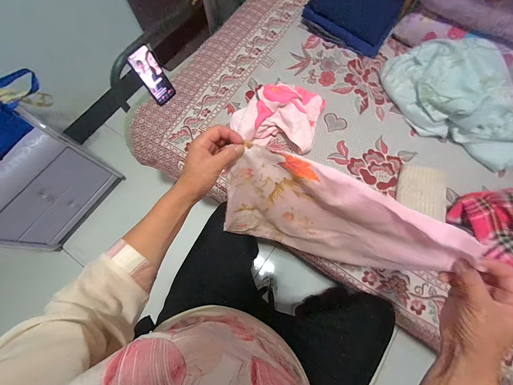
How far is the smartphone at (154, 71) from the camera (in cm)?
68.8
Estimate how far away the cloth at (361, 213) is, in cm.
43.1
